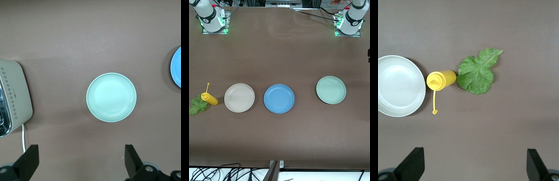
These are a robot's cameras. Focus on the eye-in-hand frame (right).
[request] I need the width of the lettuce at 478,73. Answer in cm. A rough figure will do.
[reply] 10 cm
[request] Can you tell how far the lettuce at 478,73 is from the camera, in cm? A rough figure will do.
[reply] 54 cm
